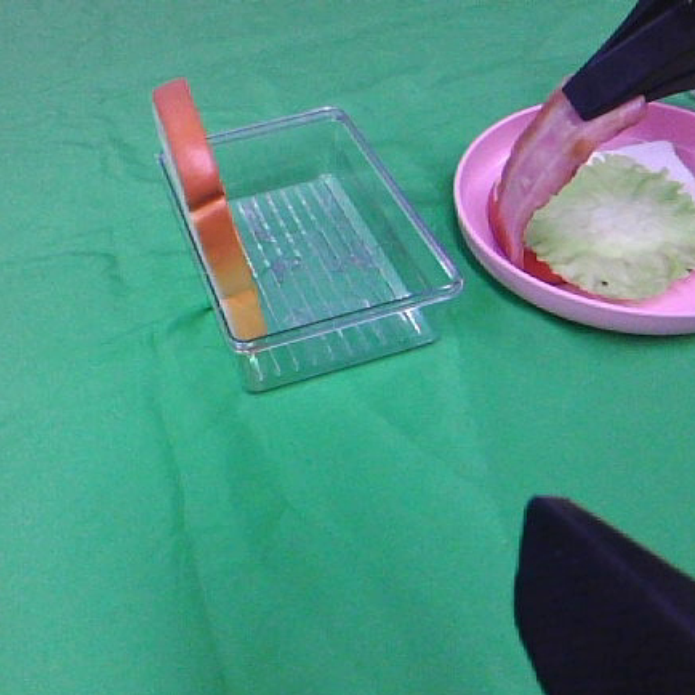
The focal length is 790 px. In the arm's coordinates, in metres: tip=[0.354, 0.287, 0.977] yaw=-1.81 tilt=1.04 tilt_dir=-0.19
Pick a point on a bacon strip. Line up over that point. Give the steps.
Bacon strip: pixel (554, 144)
Going straight down, the gripper lands: below the picture
Gap right in the picture: about 0.155 m
Gap up in the picture: about 0.304 m
Picture right, in the arm's axes = (cos(yaw), sin(yaw)) = (cos(-1.81), sin(-1.81)) = (-0.237, -0.972)
Picture up, in the arm's axes = (-sin(yaw), cos(yaw)) = (0.972, -0.237)
Move = gap right * picture right + gap up * picture up = 0.155 * (-0.237, -0.972) + 0.304 * (0.972, -0.237) = (0.259, -0.223) m
Goal = tip + move = (0.354, 0.287) + (0.259, -0.223) = (0.613, 0.064) m
Distance to move = sqrt(0.259^2 + (-0.223)^2) = 0.342 m
Lined up before moving (within 0.02 m)? 0.342 >= 0.02, so no
